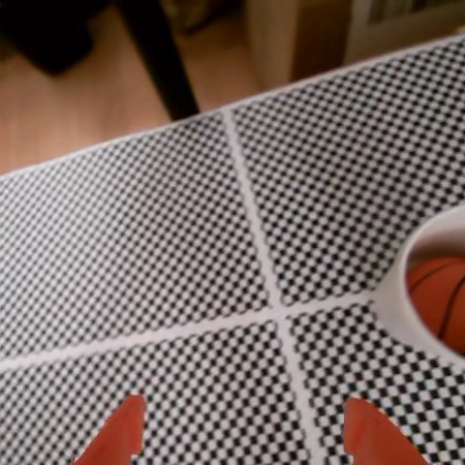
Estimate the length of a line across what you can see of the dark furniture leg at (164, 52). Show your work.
True size ≈ 3.1 cm
Edges: (144, 63), (176, 47)
Apparent size = sqrt((176 - 144)^2 + (63 - 47)^2) = 36 px
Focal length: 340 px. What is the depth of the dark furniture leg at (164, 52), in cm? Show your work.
Distance from the camera = focal length * true size / apparent size = 340 * 3.1 / 36 = 29.3 cm
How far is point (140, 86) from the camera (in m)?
1.001
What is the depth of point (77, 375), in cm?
30.6
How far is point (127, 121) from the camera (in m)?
0.988
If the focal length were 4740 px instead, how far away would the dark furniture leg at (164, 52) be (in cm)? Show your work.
Distance from the camera = focal length * true size / apparent size = 4740 * 3.1 / 36 = 408.2 cm
